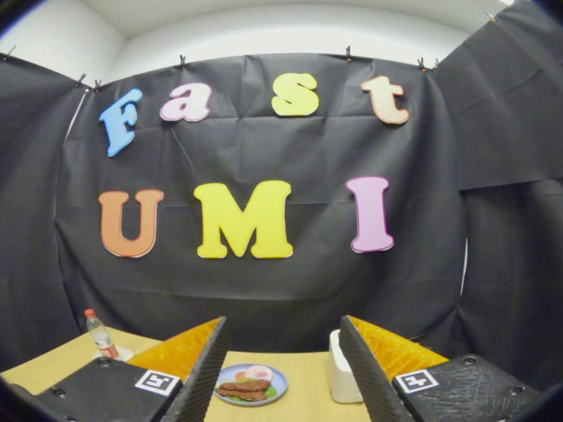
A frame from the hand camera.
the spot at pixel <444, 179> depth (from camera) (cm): 78
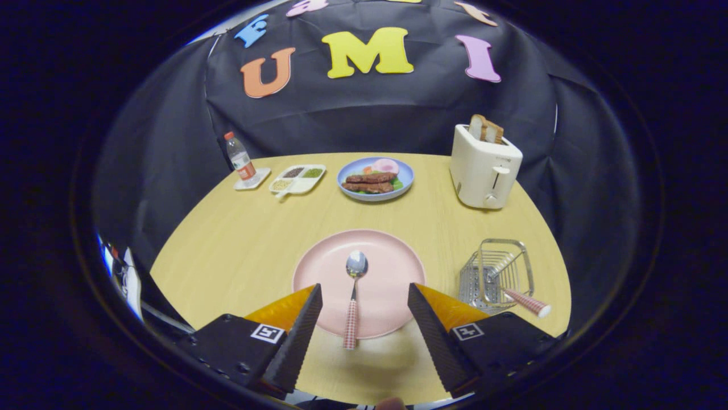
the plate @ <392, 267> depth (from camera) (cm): 27
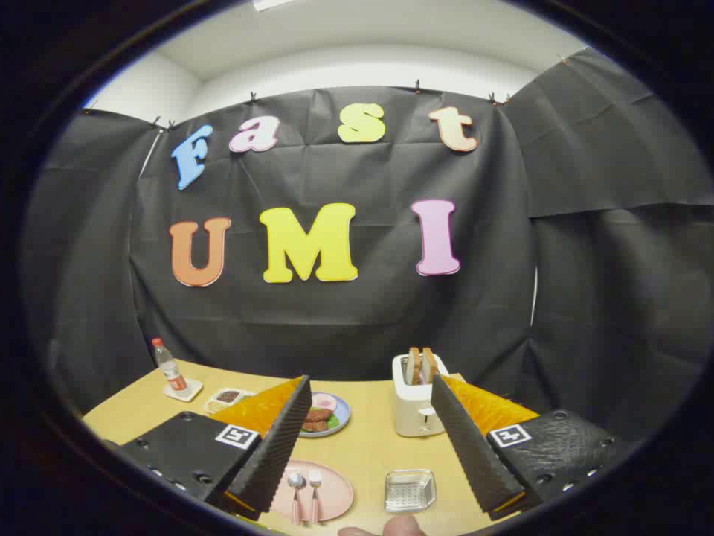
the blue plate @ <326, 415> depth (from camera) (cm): 47
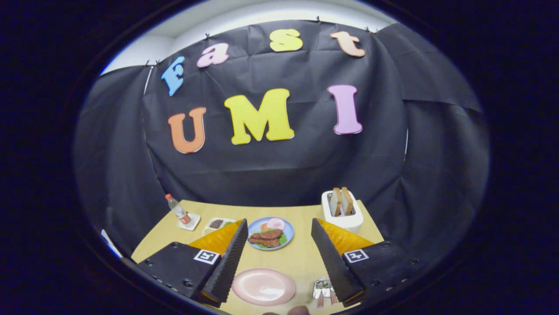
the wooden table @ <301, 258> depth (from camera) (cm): 37
